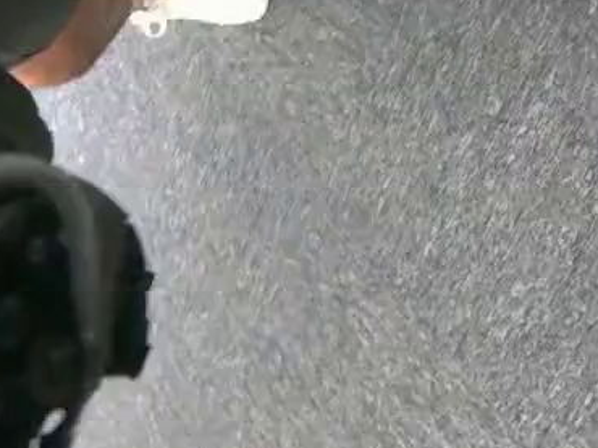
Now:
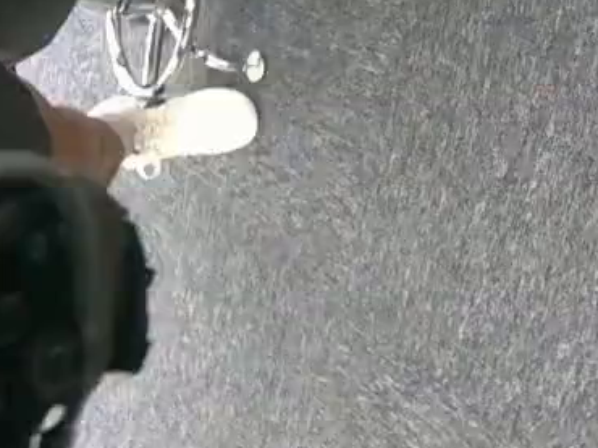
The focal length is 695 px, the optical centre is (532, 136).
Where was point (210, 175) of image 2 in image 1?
[215, 42]
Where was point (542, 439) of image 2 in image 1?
[482, 363]
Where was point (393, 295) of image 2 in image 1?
[370, 200]
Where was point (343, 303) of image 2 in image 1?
[322, 195]
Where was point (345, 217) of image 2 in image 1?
[337, 115]
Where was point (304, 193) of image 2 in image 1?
[302, 82]
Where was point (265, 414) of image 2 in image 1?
[233, 279]
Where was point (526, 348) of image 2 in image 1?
[483, 280]
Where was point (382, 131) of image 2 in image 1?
[387, 42]
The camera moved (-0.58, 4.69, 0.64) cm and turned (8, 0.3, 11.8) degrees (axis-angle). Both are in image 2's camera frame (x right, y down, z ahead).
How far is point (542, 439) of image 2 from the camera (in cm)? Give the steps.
Match in image 1: (482, 363)
Lens distortion: small
With the camera's turn undone = (482, 363) rotated by (-8, -0.3, -11.8) degrees = (536, 482)
Parallax in y = 482 - 439 = 43 px
Pixels from centre = 482 - 136 = 346 px
Depth = (focal length · move down - pixels from centre · move ahead) / parallax = (695 · 4.69 - 346 · 0.64) / 43 = (3259.55 - 221.44) / 43 = 3038.11 / 43 = 70.7 cm
